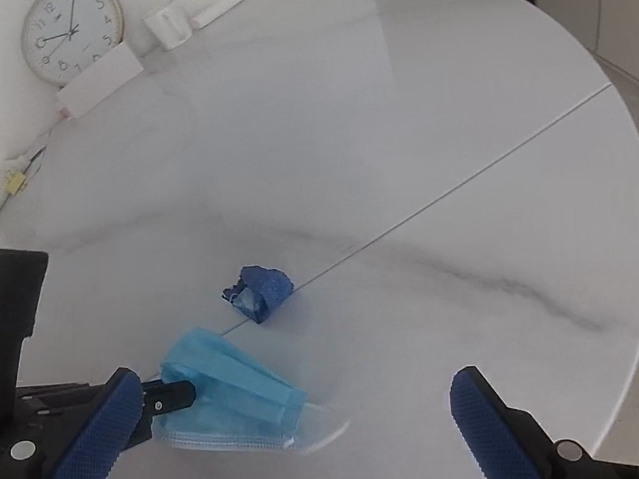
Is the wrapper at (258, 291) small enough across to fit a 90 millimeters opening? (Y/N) Y.
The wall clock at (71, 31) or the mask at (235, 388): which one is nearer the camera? The mask.
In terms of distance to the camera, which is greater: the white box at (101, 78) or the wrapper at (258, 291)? The white box.
